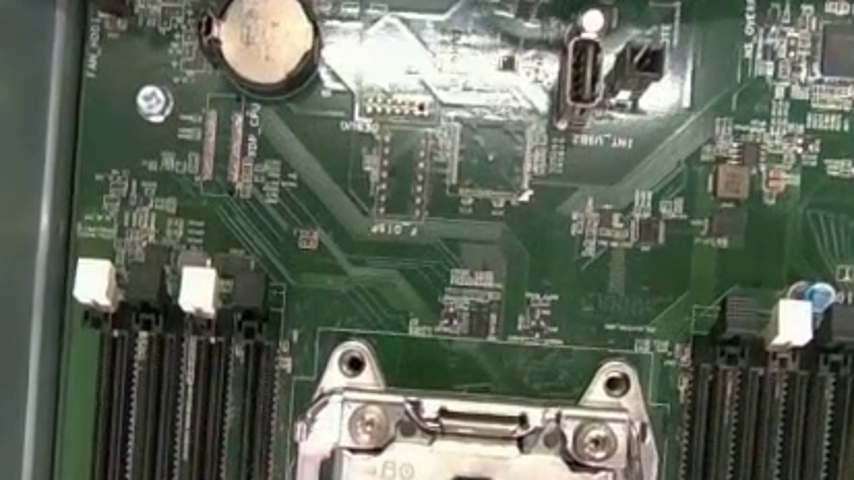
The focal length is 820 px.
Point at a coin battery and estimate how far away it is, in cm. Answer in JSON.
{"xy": [267, 38], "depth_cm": 16.8}
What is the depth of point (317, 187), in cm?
17.4
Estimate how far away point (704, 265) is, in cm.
17.3
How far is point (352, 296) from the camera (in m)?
0.174
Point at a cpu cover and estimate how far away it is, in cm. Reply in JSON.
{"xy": [478, 476], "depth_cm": 16.7}
